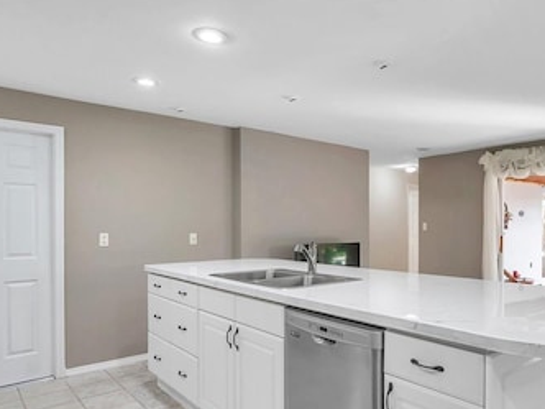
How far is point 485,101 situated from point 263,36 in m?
2.08

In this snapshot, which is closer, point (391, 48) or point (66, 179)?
point (391, 48)

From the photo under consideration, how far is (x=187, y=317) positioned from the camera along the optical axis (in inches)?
113

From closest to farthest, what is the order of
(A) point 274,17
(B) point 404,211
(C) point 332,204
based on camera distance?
1. (A) point 274,17
2. (C) point 332,204
3. (B) point 404,211

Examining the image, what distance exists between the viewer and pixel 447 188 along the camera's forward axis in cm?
607

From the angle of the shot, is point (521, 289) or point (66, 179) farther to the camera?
point (66, 179)

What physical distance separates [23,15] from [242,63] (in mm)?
1167

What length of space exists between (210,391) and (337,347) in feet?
3.97

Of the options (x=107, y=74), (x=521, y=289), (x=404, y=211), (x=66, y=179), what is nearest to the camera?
(x=521, y=289)

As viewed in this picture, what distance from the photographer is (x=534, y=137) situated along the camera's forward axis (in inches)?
187

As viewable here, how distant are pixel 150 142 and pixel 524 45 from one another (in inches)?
131

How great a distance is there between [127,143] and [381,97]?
237cm

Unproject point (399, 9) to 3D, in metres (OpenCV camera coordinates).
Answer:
(0.64, -0.96, 2.10)

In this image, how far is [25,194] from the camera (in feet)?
12.7

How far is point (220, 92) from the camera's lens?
369 centimetres

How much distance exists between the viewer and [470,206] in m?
5.74

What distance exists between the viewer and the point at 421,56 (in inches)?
105

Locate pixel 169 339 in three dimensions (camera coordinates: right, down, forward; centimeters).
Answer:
(-68, 94, 314)

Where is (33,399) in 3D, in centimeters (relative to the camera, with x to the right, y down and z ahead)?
(-167, 142, 342)

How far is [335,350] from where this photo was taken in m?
1.71

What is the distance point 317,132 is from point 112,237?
242cm

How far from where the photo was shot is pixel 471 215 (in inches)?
225

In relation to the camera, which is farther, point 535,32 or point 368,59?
point 368,59
